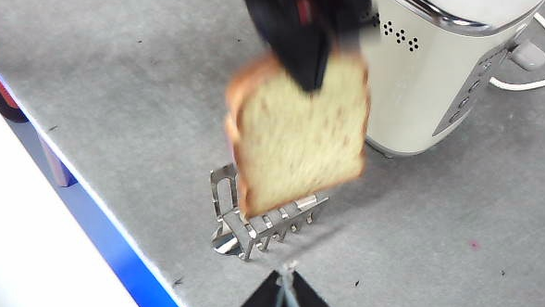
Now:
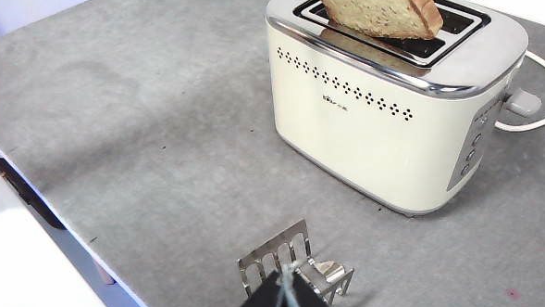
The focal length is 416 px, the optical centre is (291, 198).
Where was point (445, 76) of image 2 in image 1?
[461, 8]
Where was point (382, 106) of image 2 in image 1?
[388, 30]
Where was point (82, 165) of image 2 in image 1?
[46, 45]
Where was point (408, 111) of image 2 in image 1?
[415, 41]
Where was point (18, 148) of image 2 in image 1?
out of view
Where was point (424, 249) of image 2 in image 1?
[397, 191]
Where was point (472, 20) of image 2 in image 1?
out of view
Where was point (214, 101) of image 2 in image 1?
[201, 0]
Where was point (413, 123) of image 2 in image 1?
[416, 55]
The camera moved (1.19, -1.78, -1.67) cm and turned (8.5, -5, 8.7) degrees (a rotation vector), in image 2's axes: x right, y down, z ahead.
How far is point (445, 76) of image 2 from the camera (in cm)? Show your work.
In image 1: (461, 8)
Lens distortion: small
Corrected for the turn = (461, 8) rotated by (-8.5, 5, -8.7) degrees = (467, 48)
Shift in y = 48 - 76 = -28 px
Pixels from centre = 48 - 198 = -150 px
Depth = (focal length * move down - pixels from centre * move ahead) / shift = (416 * (-1.78) - (-150) * (-1.67)) / (-28) = (-740.48 - 250.5) / (-28) = -990.98 / (-28) = 35.4 cm
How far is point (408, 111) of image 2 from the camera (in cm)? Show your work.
In image 1: (415, 41)
Lens distortion: small
Corrected for the turn = (415, 41) rotated by (-8.5, 5, -8.7) degrees = (428, 86)
Shift in y = 86 - 111 = -25 px
Pixels from centre = 86 - 198 = -112 px
Depth = (focal length * move down - pixels from centre * move ahead) / shift = (416 * (-1.78) - (-112) * (-1.67)) / (-25) = (-740.48 - 187.04) / (-25) = -927.52 / (-25) = 37.1 cm
